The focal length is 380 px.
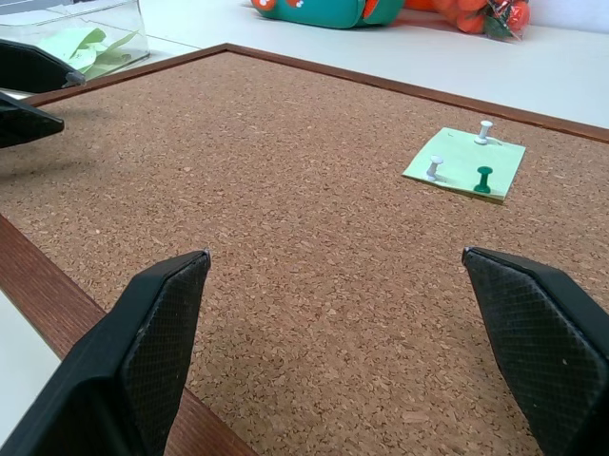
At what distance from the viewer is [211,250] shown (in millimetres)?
152

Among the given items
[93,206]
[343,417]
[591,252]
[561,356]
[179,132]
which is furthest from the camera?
[179,132]

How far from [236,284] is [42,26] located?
0.406 m

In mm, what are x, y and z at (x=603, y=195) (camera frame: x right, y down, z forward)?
(153, -17, 184)

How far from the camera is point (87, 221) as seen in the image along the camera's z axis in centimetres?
16.6

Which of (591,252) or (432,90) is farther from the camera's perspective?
(432,90)

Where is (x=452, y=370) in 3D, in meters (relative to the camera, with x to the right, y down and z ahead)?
(0.046, 0.043, 0.111)

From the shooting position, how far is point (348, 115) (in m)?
0.259

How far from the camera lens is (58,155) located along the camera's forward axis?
8.38 inches

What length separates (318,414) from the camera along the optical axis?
0.102 metres

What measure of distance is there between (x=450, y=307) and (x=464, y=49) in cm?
42.0

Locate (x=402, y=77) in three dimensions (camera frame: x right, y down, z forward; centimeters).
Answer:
(9.9, -14.5, 35.5)

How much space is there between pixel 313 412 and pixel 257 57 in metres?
0.347

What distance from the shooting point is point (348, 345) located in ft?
0.388

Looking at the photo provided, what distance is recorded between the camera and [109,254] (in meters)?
0.150

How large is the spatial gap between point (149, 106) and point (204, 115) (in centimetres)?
4.5

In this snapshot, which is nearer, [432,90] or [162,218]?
[162,218]

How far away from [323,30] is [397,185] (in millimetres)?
410

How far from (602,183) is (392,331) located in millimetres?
157

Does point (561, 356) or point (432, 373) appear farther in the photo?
point (432, 373)

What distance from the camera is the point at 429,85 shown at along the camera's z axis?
338 mm

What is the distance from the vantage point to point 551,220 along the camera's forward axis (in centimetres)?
16.8

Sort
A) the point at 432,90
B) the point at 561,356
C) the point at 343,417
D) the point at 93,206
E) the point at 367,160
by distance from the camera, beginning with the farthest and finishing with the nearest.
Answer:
the point at 432,90
the point at 367,160
the point at 93,206
the point at 343,417
the point at 561,356
